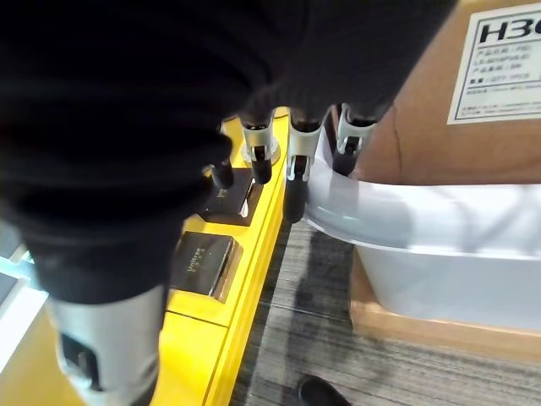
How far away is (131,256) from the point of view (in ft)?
0.187

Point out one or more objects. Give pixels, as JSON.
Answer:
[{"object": "plastic box", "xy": [439, 244]}]

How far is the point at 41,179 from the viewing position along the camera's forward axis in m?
0.049

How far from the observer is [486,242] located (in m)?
0.129

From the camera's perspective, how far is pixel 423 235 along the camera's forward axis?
0.136 meters

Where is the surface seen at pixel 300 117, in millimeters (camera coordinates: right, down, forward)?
(16, -38, 102)

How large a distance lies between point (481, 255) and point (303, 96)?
0.396 ft

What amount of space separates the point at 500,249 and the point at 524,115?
9.2 cm

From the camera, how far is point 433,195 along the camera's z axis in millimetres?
135

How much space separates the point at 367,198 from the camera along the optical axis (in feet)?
0.459

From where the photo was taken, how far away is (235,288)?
0.407 m

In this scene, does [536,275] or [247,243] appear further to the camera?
[247,243]

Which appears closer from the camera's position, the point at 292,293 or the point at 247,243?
the point at 247,243

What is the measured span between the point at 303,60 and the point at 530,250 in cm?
14.1

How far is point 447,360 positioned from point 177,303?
1.576ft

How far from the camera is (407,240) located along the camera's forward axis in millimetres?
139

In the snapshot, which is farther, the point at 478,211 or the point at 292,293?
the point at 292,293

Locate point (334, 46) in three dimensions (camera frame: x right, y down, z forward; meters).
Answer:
(0.018, -0.041, 0.064)
